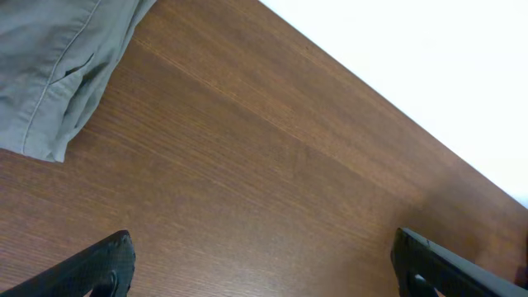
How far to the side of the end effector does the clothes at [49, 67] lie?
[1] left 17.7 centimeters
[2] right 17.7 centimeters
1
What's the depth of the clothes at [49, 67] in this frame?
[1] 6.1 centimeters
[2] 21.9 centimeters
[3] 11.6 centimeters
2
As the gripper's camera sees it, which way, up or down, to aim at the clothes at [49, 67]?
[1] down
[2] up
2
